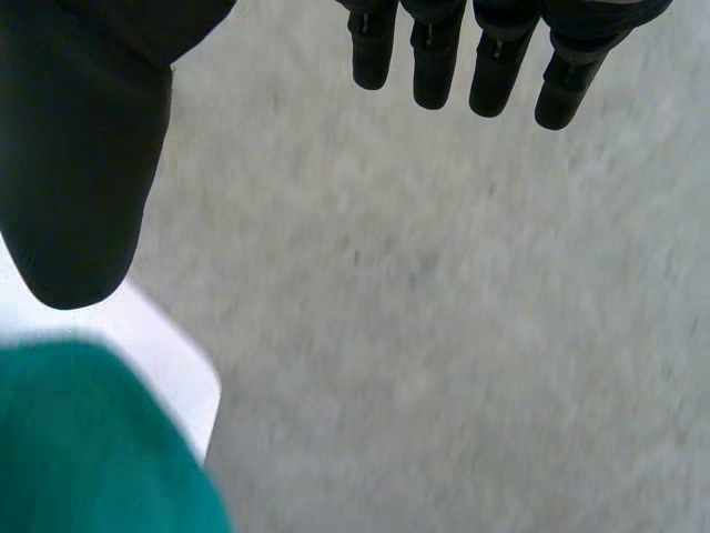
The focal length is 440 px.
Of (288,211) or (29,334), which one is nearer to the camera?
(29,334)

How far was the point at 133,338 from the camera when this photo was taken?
1.321 ft

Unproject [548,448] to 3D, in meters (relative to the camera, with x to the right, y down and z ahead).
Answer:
(0.281, 0.263, 0.618)

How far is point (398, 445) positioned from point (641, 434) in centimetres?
37.1

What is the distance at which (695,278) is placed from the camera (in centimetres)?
59.4

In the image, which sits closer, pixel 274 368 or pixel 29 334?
pixel 29 334

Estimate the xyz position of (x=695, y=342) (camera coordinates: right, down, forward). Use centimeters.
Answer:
(49.1, 11.4, 61.8)

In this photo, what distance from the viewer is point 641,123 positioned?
536 millimetres

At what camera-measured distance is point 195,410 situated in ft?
1.348

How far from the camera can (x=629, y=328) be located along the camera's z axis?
0.596 m

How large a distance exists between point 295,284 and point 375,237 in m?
0.109

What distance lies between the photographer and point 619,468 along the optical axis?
2.119ft

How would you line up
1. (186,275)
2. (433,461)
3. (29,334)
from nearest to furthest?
(29,334) → (186,275) → (433,461)

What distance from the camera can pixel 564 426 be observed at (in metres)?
0.614

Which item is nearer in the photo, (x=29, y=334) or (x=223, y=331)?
(x=29, y=334)

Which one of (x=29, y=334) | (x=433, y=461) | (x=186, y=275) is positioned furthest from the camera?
(x=433, y=461)

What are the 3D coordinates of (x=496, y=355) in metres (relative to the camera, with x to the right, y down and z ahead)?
(0.190, 0.122, 0.572)

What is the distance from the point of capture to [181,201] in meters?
0.472

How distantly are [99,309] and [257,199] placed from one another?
0.627ft

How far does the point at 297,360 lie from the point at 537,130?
0.397 meters

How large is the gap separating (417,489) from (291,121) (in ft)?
1.658

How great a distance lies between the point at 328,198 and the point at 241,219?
0.100 m

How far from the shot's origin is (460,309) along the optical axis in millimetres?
550
